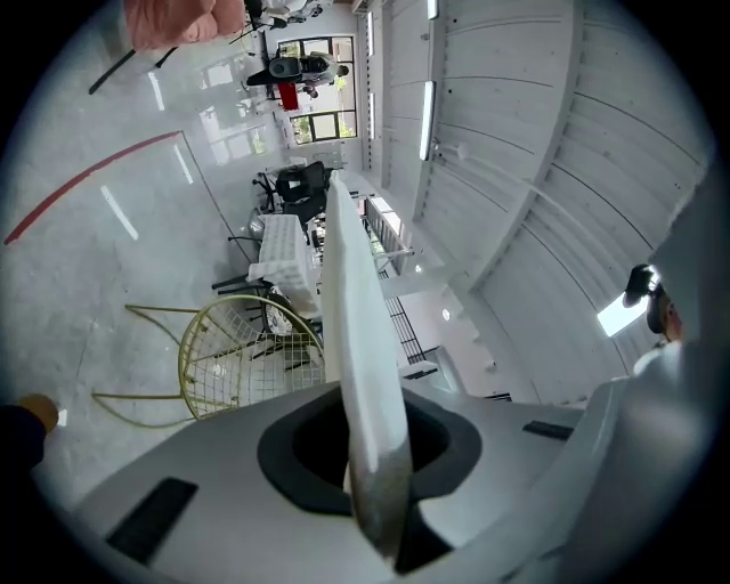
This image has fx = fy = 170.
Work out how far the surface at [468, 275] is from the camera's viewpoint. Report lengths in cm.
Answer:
216.6 centimetres
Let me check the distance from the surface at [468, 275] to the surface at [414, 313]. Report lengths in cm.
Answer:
584.5 centimetres
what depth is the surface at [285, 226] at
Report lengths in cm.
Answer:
102.1 centimetres
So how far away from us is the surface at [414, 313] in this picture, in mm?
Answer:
7788 millimetres
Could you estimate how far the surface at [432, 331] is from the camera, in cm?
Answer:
731.7 centimetres
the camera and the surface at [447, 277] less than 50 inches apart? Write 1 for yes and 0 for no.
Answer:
0
